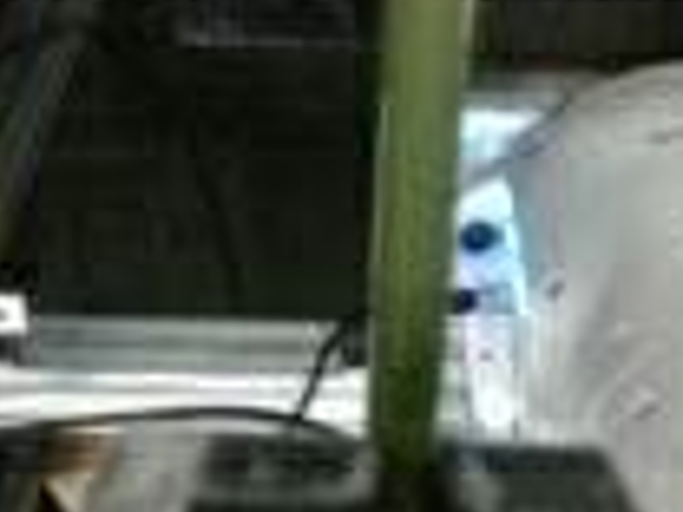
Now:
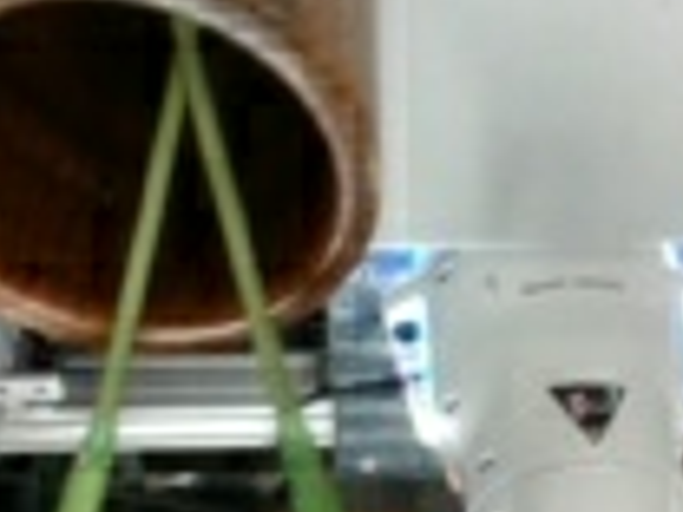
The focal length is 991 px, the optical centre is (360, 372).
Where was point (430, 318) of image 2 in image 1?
[514, 200]
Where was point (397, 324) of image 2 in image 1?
[464, 227]
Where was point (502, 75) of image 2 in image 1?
out of view
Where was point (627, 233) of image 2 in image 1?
out of view
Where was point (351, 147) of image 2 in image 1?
out of view
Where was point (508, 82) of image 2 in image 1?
out of view
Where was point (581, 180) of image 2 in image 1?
out of view
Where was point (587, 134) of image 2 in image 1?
out of view
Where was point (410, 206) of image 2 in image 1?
out of view
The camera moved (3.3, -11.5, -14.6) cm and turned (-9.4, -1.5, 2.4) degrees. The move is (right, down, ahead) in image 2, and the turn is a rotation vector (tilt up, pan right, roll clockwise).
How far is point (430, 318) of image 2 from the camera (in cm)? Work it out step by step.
Same point in image 1: (514, 200)
Lens distortion: small
Corrected for the turn = (514, 200) rotated by (9.4, 1.5, -2.4) degrees = (537, 18)
Shift in y = 18 - 318 = -300 px
Pixels from centre = 18 - 372 = -354 px
Depth = (focal length * move down - pixels from centre * move ahead) / shift = (991 * (-11.5) - (-354) * (-14.6)) / (-300) = (-11396.5 - 5168.4) / (-300) = -16564.9 / (-300) = 55.2 cm
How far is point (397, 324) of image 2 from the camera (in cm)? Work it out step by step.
Same point in image 1: (464, 227)
Lens distortion: small
Corrected for the turn = (464, 227) rotated by (9.4, 1.5, -2.4) degrees = (485, 50)
Shift in y = 50 - 324 = -274 px
Pixels from centre = 50 - 372 = -322 px
Depth = (focal length * move down - pixels from centre * move ahead) / shift = (991 * (-11.5) - (-322) * (-14.6)) / (-274) = (-11396.5 - 4701.2) / (-274) = -16097.7 / (-274) = 58.8 cm
